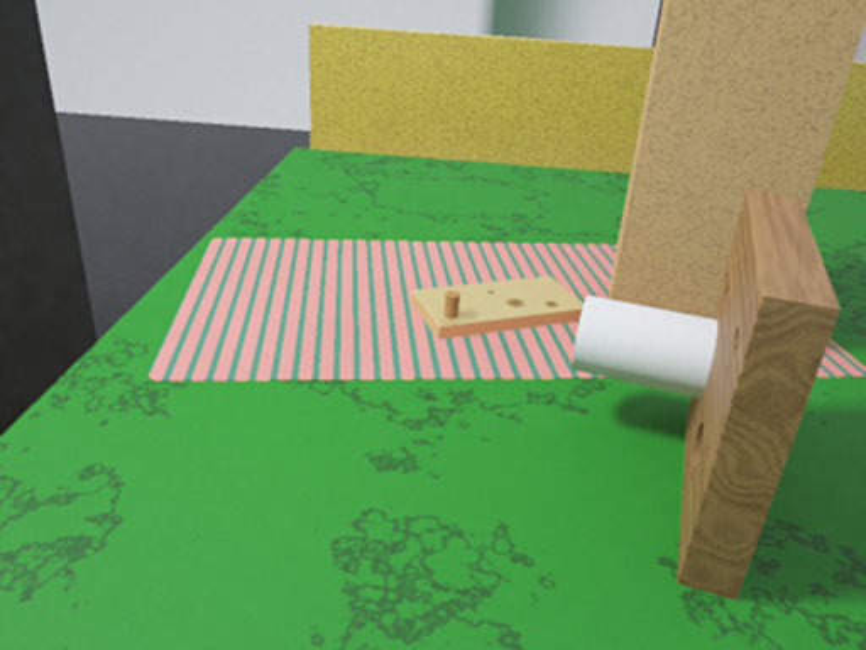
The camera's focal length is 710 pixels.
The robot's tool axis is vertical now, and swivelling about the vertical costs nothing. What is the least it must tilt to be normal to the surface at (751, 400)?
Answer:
90 deg
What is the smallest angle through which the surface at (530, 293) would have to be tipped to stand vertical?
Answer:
89 deg
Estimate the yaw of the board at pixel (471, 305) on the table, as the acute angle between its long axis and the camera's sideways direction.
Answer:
21 deg
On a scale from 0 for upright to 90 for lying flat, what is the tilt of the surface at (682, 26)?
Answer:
0 deg
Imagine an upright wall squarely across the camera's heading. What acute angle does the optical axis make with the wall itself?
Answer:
63 deg
